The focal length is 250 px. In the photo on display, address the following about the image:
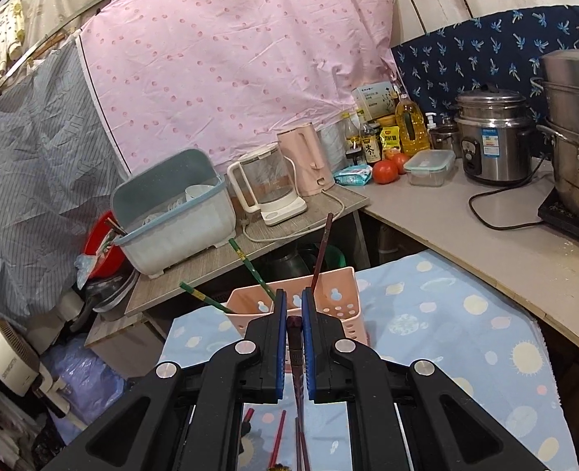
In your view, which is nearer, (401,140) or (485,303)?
(485,303)

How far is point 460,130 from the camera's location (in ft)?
1.861

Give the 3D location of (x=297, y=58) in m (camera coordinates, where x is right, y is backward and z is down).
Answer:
(0.031, -0.855, -0.713)

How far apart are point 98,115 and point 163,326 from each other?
81.8 centimetres

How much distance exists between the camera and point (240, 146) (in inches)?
36.24

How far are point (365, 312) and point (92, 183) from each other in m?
1.056

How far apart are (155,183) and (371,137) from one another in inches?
33.18

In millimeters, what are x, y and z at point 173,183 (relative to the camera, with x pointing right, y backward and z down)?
(-414, -837, -186)

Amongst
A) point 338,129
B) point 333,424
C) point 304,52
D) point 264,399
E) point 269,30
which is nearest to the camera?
point 264,399

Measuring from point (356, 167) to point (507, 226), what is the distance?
0.624 m

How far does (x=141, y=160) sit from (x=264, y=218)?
0.537 m

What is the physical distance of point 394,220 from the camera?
60.6 cm

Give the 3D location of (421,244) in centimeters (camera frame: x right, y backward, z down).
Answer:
(31.0, -54.6, 2.1)

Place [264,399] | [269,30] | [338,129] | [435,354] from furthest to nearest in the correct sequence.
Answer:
[338,129] → [269,30] → [435,354] → [264,399]

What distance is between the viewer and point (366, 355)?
0.239 ft

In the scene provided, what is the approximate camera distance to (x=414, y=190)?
0.702 metres

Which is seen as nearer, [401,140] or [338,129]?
[401,140]

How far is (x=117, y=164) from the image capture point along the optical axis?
793mm

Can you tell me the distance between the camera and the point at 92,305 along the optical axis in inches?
25.60

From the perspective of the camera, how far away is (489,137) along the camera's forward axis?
0.471 m

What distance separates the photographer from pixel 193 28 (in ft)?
2.211

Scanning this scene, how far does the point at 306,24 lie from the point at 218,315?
1.141m

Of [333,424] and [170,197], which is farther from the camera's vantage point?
[170,197]
